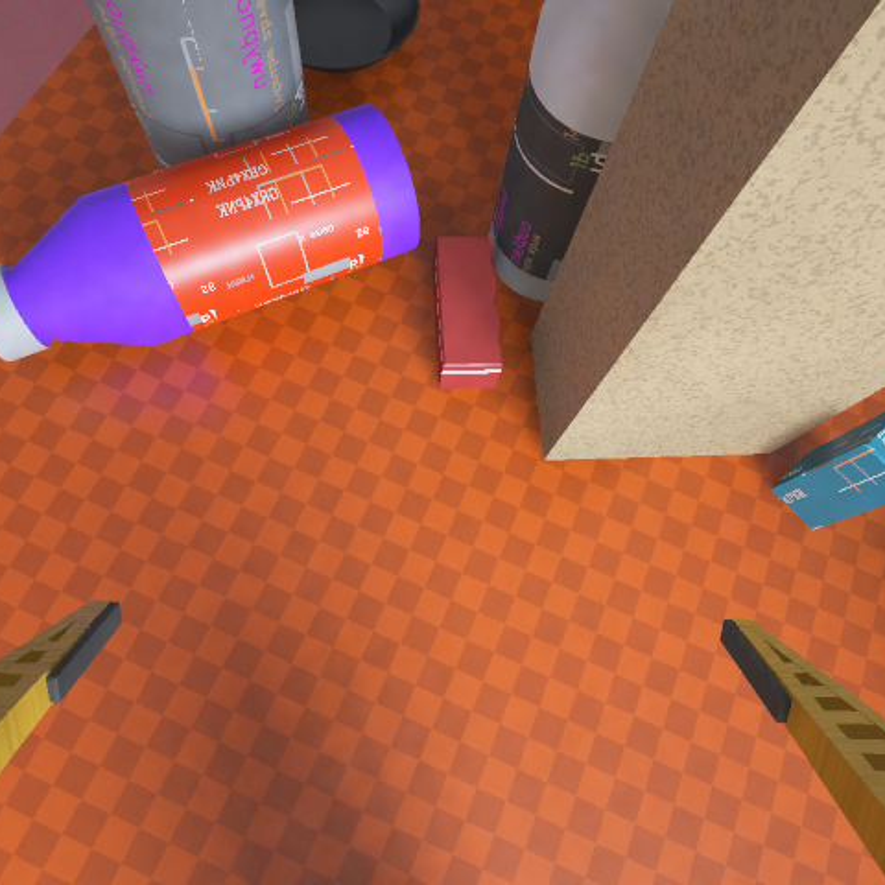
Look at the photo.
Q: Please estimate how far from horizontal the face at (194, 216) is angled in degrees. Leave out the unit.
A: 18
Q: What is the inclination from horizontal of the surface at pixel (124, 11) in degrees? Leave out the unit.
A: 90
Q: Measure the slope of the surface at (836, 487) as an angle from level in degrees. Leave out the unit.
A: 90
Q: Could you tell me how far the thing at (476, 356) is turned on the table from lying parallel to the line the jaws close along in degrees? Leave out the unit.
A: 86
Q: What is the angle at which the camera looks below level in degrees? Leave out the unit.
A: 70
